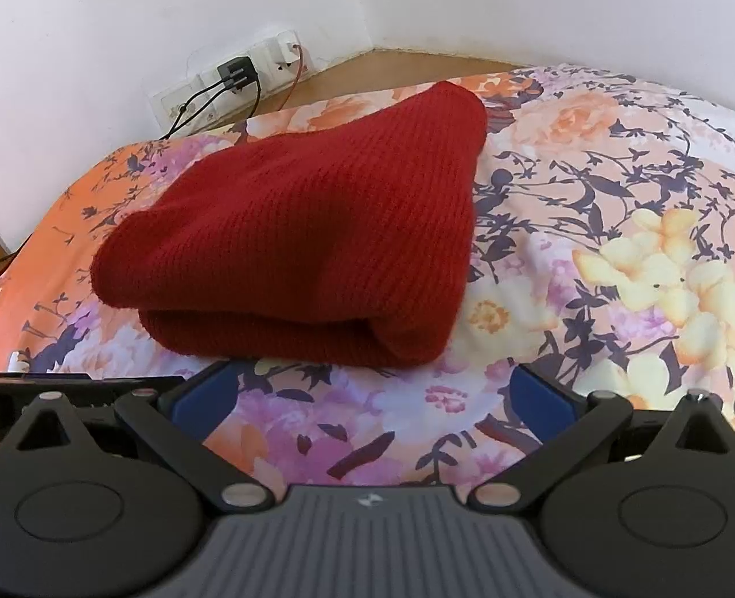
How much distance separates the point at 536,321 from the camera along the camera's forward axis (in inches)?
8.90

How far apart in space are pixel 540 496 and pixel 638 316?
194mm

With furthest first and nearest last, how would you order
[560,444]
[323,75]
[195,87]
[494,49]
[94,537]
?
1. [323,75]
2. [195,87]
3. [494,49]
4. [560,444]
5. [94,537]

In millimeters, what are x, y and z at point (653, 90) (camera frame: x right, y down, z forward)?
(302, -214, 341)

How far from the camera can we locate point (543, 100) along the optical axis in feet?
1.307

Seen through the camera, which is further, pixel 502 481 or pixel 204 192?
pixel 204 192

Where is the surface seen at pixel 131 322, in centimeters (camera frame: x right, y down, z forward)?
(-19.8, 2.3, 32.2)

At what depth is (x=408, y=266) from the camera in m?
0.189

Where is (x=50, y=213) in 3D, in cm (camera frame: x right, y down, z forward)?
(-48.0, -11.7, 51.1)

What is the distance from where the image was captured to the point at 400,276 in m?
0.188

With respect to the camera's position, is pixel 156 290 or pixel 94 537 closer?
pixel 94 537

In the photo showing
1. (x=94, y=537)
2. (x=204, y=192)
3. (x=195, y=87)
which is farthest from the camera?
(x=195, y=87)

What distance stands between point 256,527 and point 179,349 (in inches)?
9.49

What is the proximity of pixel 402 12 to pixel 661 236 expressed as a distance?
60.0 centimetres

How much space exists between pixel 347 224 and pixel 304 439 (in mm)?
111

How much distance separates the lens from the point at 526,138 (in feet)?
1.181

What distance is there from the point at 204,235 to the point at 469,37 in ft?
1.811

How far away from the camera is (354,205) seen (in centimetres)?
19.1

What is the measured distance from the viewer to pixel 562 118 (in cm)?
36.2

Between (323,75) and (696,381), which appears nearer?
(696,381)

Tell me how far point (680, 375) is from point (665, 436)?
15.0 centimetres

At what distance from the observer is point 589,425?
0.250 ft

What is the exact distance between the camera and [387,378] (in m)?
0.225
